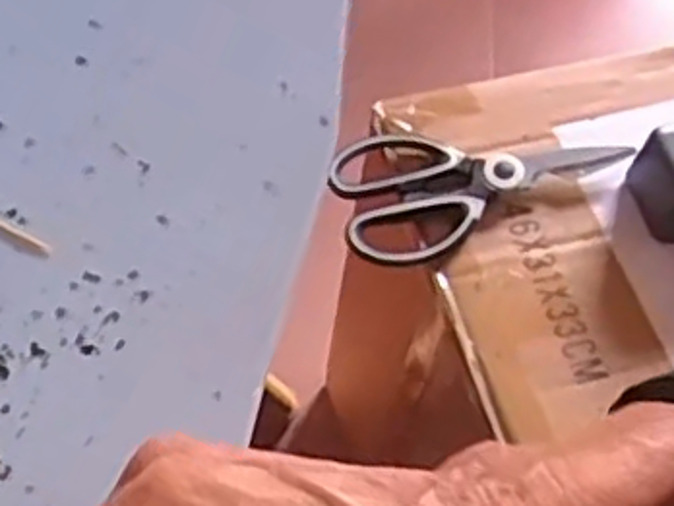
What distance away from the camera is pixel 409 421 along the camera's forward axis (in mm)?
1056

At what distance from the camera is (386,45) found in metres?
1.668

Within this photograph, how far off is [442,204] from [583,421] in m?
0.147

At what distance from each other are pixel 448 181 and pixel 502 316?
0.088 meters

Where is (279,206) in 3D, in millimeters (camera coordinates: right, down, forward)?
(-19, -15, 352)

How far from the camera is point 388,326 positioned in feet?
3.437

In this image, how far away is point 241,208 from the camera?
351 millimetres

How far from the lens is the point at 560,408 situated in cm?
59.3

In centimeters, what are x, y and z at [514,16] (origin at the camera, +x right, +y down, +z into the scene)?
(28.1, -37.6, 172.3)

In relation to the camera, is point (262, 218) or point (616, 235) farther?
point (616, 235)

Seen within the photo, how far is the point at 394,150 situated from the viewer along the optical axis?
2.201 ft

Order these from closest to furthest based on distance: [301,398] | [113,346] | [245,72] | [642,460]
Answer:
1. [642,460]
2. [113,346]
3. [245,72]
4. [301,398]

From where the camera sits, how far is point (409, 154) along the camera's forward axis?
66.9cm

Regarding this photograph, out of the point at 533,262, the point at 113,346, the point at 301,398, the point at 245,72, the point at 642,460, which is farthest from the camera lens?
the point at 301,398

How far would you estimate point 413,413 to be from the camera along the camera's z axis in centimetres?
105.6

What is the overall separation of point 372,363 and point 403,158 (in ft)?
1.367

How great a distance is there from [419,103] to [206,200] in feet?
1.162

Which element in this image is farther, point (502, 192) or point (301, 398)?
point (301, 398)

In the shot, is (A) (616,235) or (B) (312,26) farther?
(A) (616,235)

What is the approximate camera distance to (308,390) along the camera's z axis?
1.117m

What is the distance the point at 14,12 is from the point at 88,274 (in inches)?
4.37

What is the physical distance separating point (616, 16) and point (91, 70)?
158.6 cm

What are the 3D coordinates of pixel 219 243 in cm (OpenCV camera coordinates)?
(-3.8, -0.3, 34.5)
